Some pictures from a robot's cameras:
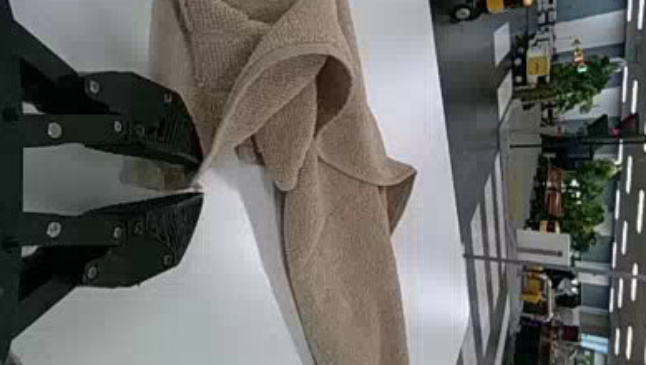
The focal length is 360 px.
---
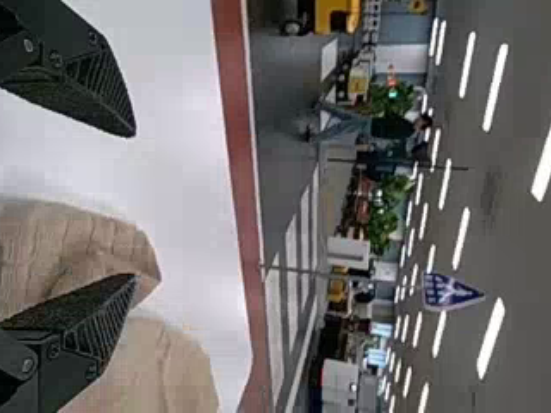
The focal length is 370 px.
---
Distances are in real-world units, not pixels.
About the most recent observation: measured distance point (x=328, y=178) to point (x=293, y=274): 306 cm
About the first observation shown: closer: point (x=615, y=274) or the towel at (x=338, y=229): the towel at (x=338, y=229)
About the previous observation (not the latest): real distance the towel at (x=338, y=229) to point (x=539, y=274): 925 cm
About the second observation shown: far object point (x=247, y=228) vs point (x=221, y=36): point (x=247, y=228)
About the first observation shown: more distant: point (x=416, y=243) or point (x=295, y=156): point (x=416, y=243)
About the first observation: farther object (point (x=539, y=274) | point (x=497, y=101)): point (x=539, y=274)
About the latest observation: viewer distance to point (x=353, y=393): 772 cm
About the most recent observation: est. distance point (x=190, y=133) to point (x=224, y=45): 227 cm
